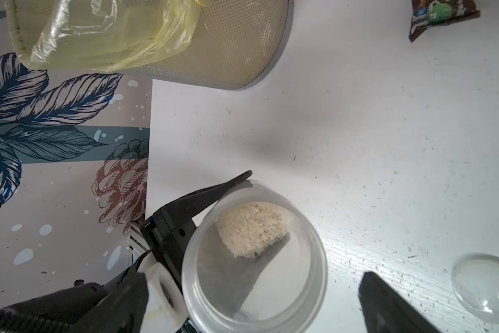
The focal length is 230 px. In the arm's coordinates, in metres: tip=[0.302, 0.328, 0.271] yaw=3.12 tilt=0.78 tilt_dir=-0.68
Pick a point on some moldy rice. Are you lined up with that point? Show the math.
Moldy rice: at (253, 232)
Going straight down, the gripper lands at: (377, 194)
Offset right in the image ≈ -0.062 m
Offset up in the image ≈ -0.013 m
Image right, in the arm's axes = (cos(yaw), sin(yaw)) = (cos(3.12), sin(3.12)) = (-1.000, 0.022)
Image up, in the arm's axes = (-sin(yaw), cos(yaw)) = (-0.022, -1.000)
Move = offset right * image right + offset up * image up = -0.062 * (-1.000, 0.022) + (-0.013) * (-0.022, -1.000) = (0.062, 0.012) m
Goal = tip + move = (0.302, 0.328) + (0.062, 0.012) = (0.364, 0.340) m
Distance to move = sqrt(0.062^2 + 0.012^2) = 0.063 m
Lined up (within 0.02 m)? 0.063 >= 0.02, so no
